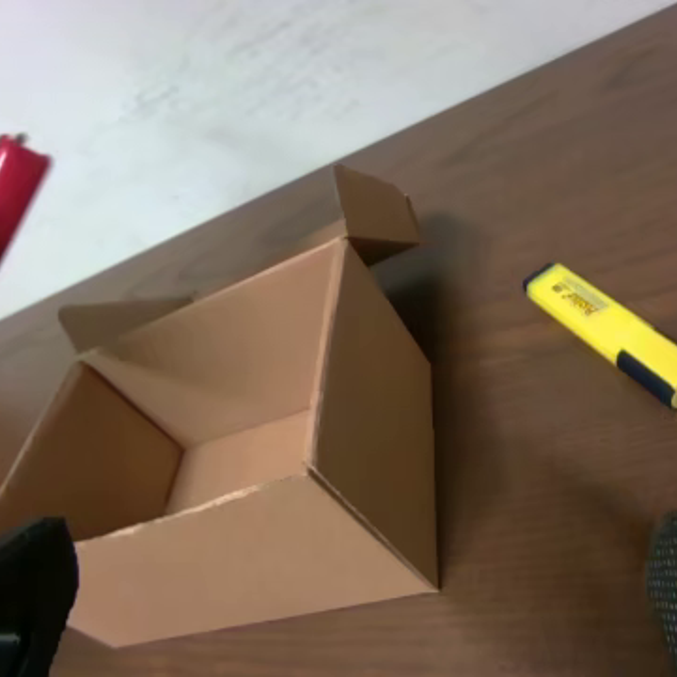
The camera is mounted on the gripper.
Horizontally, the yellow marker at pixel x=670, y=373 is offset from the gripper to the right.
The side of the gripper that the box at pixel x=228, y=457 is on is the left.
For the fingertips to be even with the yellow marker, the arm must advance 0.150 m.
Ignoring sideways offset, the box is ahead of the fingertips along the gripper's pointing direction by 0.252 m.
